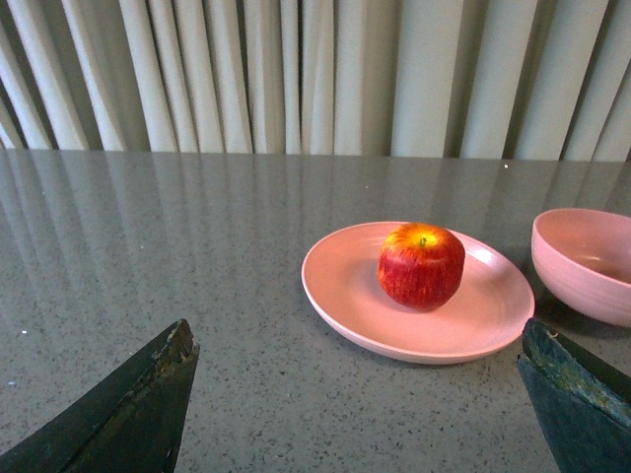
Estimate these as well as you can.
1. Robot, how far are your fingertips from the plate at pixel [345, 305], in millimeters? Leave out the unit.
242
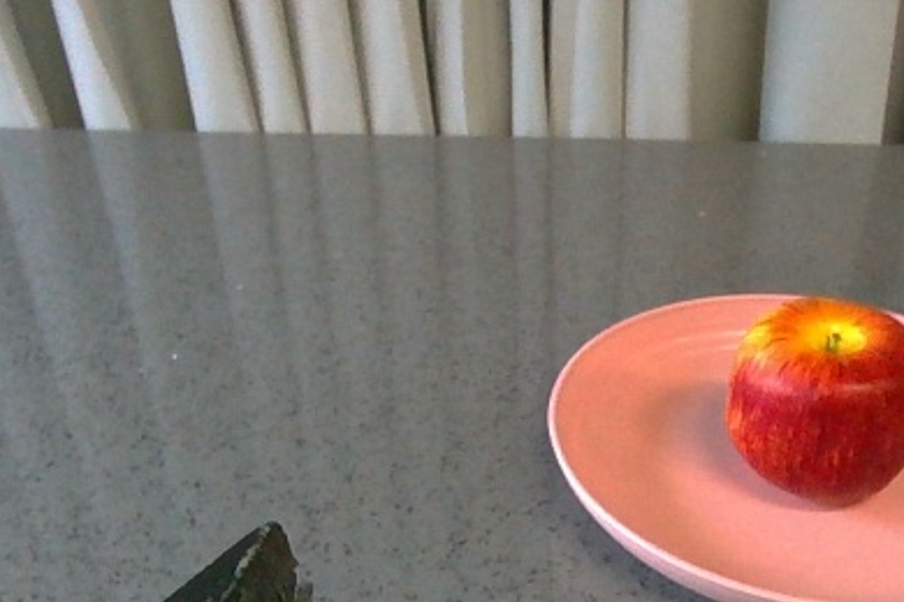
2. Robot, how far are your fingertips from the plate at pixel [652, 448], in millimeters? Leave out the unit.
267
